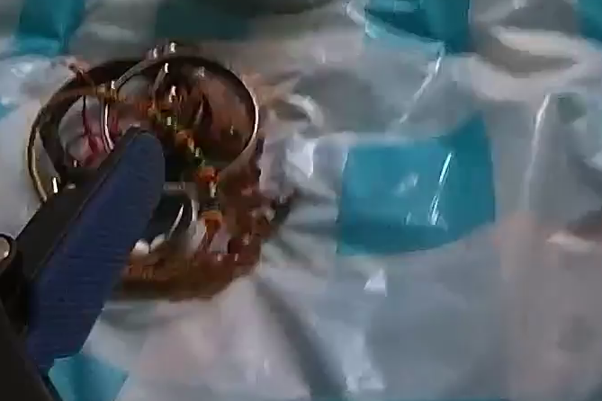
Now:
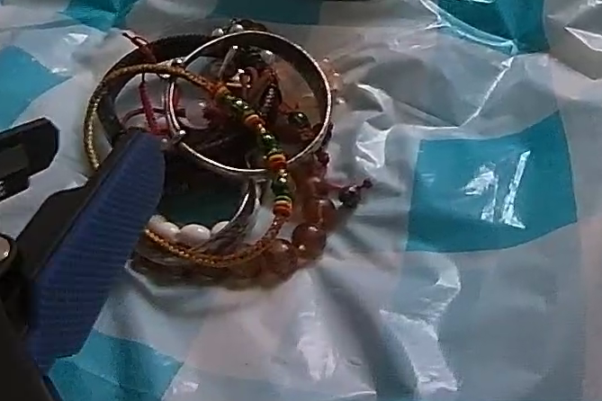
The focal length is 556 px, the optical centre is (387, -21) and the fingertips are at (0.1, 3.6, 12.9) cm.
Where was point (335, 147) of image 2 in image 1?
[266, 160]
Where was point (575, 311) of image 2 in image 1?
[498, 308]
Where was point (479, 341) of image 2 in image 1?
[406, 341]
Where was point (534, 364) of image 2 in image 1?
[460, 362]
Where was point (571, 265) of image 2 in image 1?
[494, 263]
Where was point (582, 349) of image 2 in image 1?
[506, 345]
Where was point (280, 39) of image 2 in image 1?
[206, 58]
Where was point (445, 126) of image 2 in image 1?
[372, 133]
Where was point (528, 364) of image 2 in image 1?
[455, 362]
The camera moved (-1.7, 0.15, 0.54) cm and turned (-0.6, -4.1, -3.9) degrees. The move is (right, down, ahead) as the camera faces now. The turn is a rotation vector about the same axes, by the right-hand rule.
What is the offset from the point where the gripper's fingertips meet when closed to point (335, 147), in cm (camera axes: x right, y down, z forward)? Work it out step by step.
Same point in image 1: (266, 160)
Lens distortion: too large to triangulate
Depth ≈ 20.4 cm
Right of the camera ≈ -2.0 cm
Down from the camera ≈ 6.4 cm
Offset = (right, down, depth) - fingertips = (-2.0, 6.4, 20.4) - (0.1, 3.6, 12.9) = (-2.1, 2.8, 7.5) cm
Between the fingers? no
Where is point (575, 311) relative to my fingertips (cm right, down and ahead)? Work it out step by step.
Same point in image 1: (498, 308)
Lens distortion: too large to triangulate
Depth ≈ 12.4 cm
Right of the camera ≈ 5.1 cm
Down from the camera ≈ 9.0 cm
Offset = (right, down, depth) - fingertips = (5.1, 9.0, 12.4) - (0.1, 3.6, 12.9) = (5.0, 5.4, -0.5) cm
Between the fingers? no
